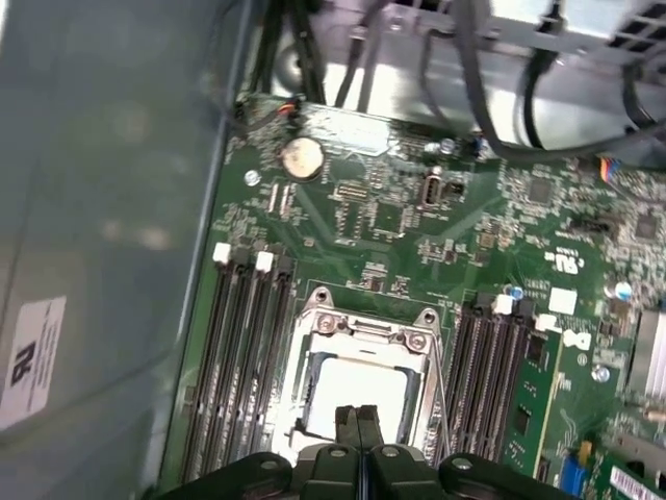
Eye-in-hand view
Which of these two is further from the camera: the surface at (219, 328), the surface at (37, 186)?
The surface at (219, 328), by depth.
How far away does the surface at (621, 165) sit from the point where this was shot?
Somewhere near 21.4 centimetres.
Camera-to-surface at (632, 114) range?
About 20.1 centimetres from the camera.
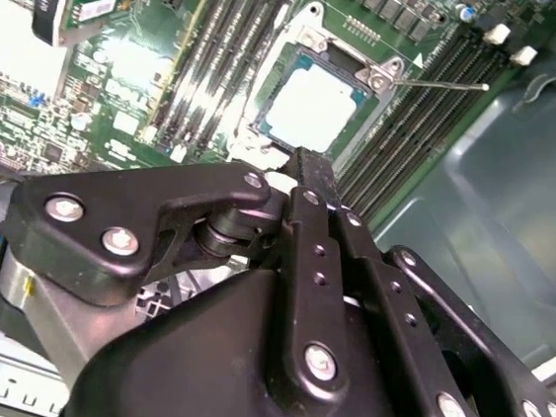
Which of these two is further from the camera: the surface at (11, 117), the surface at (469, 336)?
The surface at (11, 117), by depth.
How far away does the surface at (342, 31) sit from the point where this was shot?
Somewhere near 21.4 centimetres.
Camera-to-surface at (310, 209) range?
About 11.6 centimetres from the camera.
